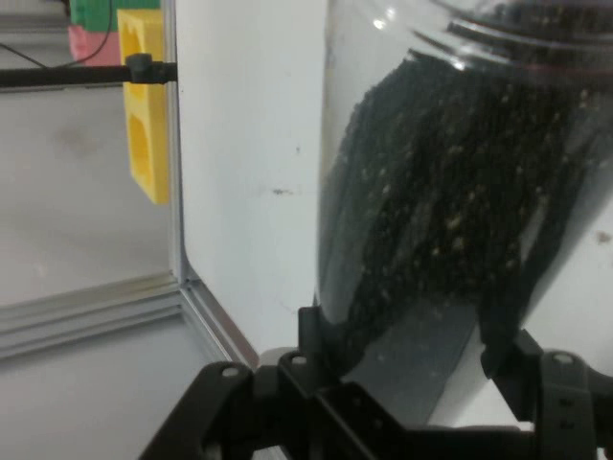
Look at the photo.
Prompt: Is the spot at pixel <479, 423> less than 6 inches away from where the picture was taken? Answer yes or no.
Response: No.

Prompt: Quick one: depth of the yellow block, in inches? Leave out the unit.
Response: 35.6

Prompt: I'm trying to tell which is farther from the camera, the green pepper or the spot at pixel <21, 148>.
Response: No green pepper visible.

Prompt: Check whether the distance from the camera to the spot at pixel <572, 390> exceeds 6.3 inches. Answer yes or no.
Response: No.

